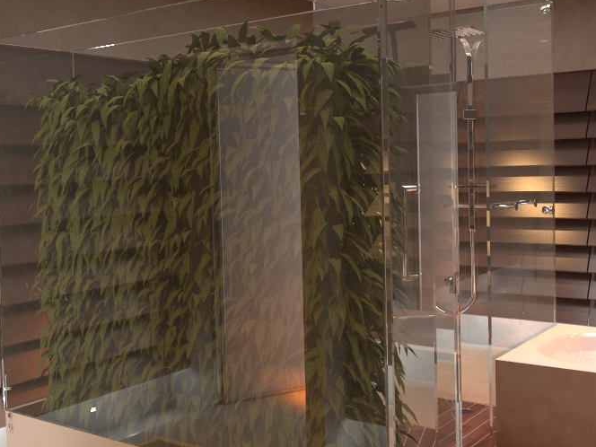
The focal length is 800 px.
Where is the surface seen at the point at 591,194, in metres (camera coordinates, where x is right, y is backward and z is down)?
(2.08, -5.72, -0.21)

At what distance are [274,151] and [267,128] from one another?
0.06 metres

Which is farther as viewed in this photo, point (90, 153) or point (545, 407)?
point (545, 407)

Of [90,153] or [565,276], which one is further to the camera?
[565,276]

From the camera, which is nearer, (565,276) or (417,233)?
(417,233)

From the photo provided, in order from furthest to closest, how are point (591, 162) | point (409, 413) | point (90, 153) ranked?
point (591, 162) > point (90, 153) > point (409, 413)

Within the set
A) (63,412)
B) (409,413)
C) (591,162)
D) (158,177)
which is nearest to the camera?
(409,413)

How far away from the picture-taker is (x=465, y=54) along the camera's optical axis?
4473 mm

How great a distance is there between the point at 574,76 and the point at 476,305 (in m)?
2.18

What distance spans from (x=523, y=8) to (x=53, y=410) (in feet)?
9.24

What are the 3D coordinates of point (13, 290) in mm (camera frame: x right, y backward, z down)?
(-906, -2515, 213)

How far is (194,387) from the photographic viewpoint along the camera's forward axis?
6.85ft

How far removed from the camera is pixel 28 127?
2.41 meters

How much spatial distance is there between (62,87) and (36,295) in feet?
2.14

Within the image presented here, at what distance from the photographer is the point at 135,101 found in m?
2.14

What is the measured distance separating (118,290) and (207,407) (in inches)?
17.0

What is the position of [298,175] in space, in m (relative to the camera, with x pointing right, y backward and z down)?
(0.00, -1.85, -0.11)

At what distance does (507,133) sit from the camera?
3.70 metres

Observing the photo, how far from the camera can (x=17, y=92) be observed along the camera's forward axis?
2434 millimetres

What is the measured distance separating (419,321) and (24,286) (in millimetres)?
1307

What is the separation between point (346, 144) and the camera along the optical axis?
1764 millimetres

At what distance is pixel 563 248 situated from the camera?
230 inches

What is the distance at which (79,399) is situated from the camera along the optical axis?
236 centimetres
